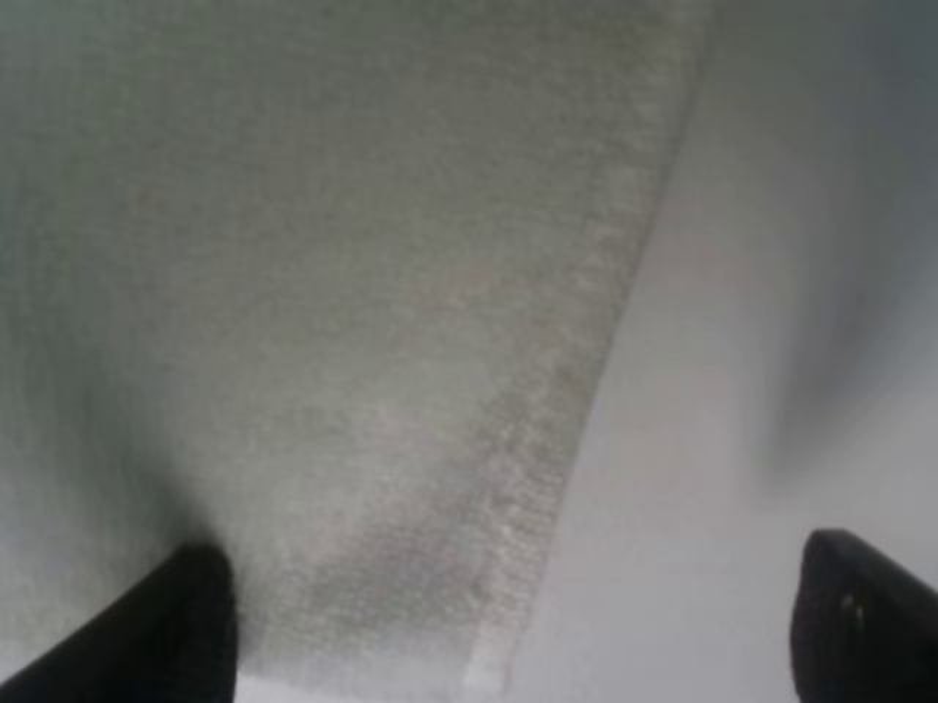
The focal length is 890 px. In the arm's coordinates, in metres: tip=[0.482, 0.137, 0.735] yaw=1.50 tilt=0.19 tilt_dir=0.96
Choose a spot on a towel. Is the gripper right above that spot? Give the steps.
Towel: pixel (323, 293)
Going straight down, the gripper lands at: (496, 555)
Error right in the image ≈ -0.021 m
Error up in the image ≈ 0.041 m
Image right, in the arm's axes = (cos(yaw), sin(yaw)) = (cos(1.50), sin(1.50)) = (0.071, 0.997)
Image up, in the arm's axes = (-sin(yaw), cos(yaw)) = (-0.997, 0.071)
Move = error right × image right + error up × image up = -0.021 × (0.071, 0.997) + 0.041 × (-0.997, 0.071) = (-0.042, -0.018) m
New position = tip + move = (0.482, 0.137) + (-0.042, -0.018) = (0.440, 0.119) m
Length of the move = √((-0.042)² + (-0.018)²) = 0.046 m
Lined up (within 0.02 m)? 0.046 ≥ 0.02, so no
